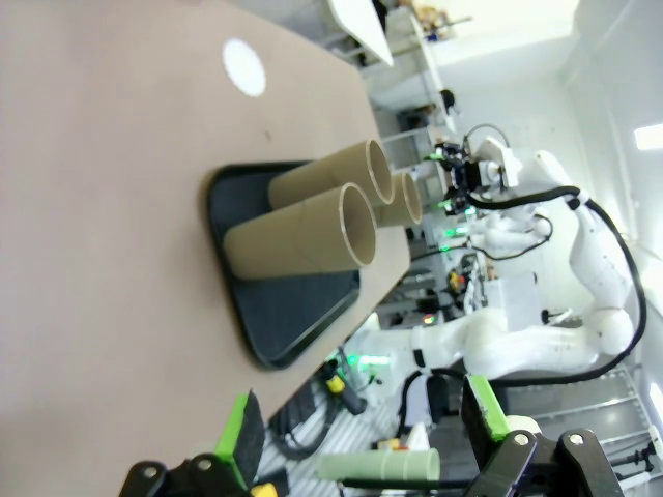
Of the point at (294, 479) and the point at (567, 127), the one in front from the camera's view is the point at (294, 479).
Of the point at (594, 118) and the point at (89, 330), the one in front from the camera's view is the point at (89, 330).
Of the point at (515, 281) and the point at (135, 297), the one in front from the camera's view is the point at (135, 297).
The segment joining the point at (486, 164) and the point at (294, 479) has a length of 75.5 cm.
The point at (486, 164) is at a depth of 71.5 cm.
